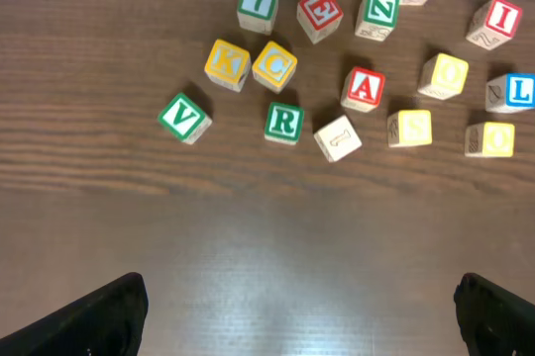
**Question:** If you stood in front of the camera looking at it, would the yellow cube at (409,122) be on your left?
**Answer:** Yes.

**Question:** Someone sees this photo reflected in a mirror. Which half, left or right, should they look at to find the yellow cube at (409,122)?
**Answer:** Left.

